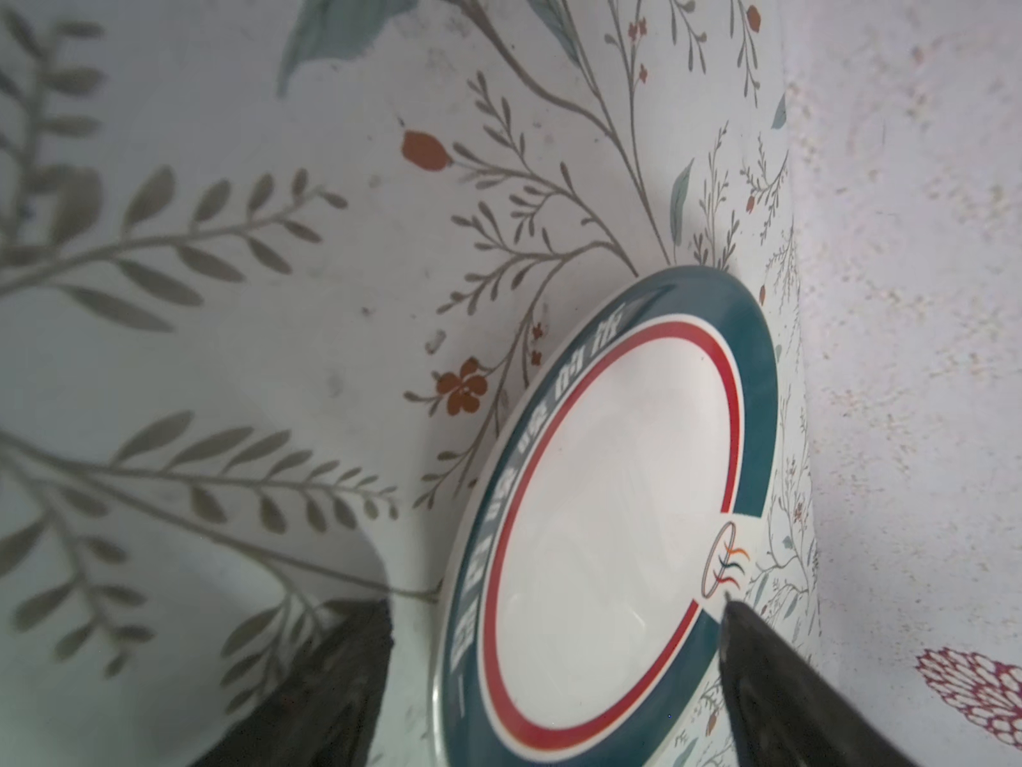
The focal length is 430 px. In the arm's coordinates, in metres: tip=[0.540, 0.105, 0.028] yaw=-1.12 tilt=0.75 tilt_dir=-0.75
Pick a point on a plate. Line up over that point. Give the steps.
Plate: pixel (598, 565)
Going straight down, the gripper lands at: (498, 583)
Offset right in the image ≈ 0.042 m
Offset up in the image ≈ -0.018 m (measured parallel to the ground, though from here the point appears above the landing spot)
Image right, in the arm's axes = (cos(yaw), sin(yaw)) = (cos(-1.12), sin(-1.12)) = (0.436, -0.900)
Image up, in the arm's axes = (-sin(yaw), cos(yaw)) = (0.900, 0.436)
Move = offset right × image right + offset up × image up = 0.042 × (0.436, -0.900) + (-0.018) × (0.900, 0.436) = (0.002, -0.046) m
Target = tip + move = (0.540, 0.105) + (0.002, -0.046) = (0.542, 0.059) m
Length of the move = √(0.002² + (-0.046)²) = 0.046 m
Lined up to begin with (within 0.02 m)? 0.046 ≥ 0.02, so no
